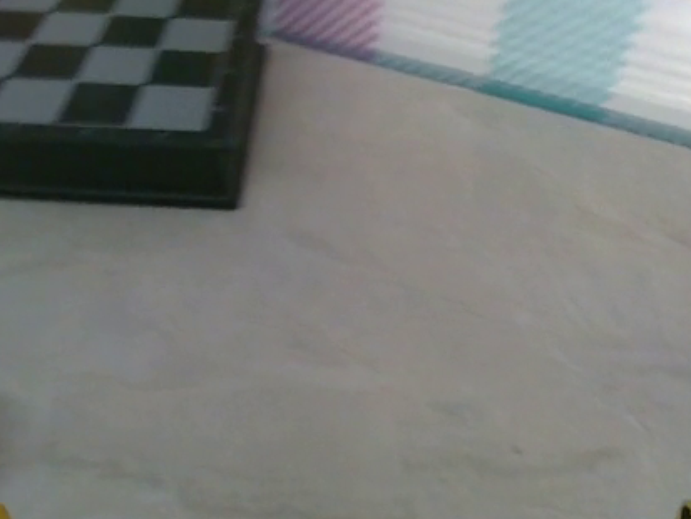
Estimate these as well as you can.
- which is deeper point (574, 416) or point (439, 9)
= point (439, 9)
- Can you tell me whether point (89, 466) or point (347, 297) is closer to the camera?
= point (89, 466)
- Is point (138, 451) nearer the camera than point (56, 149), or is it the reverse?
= point (138, 451)
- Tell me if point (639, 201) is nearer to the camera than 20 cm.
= nope
